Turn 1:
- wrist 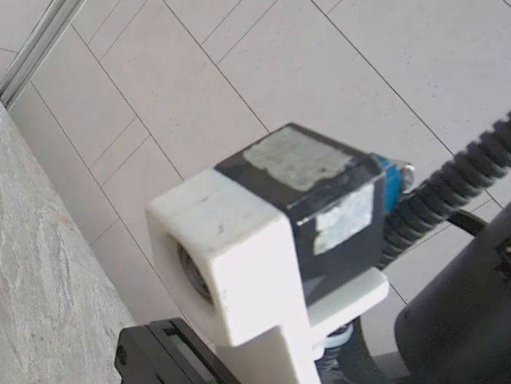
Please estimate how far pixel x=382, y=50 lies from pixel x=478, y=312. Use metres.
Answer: Taking depth into account, pixel x=382, y=50 and pixel x=478, y=312 are 0.563 m apart.
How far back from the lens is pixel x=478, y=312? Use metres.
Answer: Pixel x=478, y=312 appears at a camera distance of 0.207 m.
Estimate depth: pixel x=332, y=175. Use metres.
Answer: Measured from the camera, pixel x=332, y=175 is 0.141 m away.
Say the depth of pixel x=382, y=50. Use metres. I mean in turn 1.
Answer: The camera is separated from pixel x=382, y=50 by 0.733 m.
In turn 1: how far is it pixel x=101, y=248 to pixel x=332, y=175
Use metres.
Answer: The vector from pixel x=101, y=248 to pixel x=332, y=175 has a length of 0.740 m.
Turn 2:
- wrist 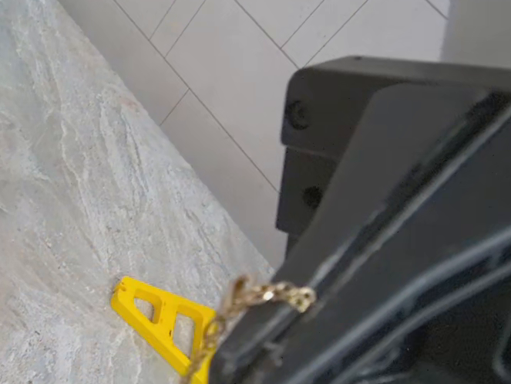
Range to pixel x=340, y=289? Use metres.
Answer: The depth of pixel x=340, y=289 is 0.099 m.
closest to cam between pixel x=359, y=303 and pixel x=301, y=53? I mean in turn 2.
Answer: For pixel x=359, y=303 versus pixel x=301, y=53, closer to the camera is pixel x=359, y=303.
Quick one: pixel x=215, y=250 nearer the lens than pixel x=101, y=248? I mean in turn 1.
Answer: yes
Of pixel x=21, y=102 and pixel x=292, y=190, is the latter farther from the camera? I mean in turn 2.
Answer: no
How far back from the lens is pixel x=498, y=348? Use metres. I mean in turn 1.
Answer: Pixel x=498, y=348 has a depth from the camera of 0.203 m.
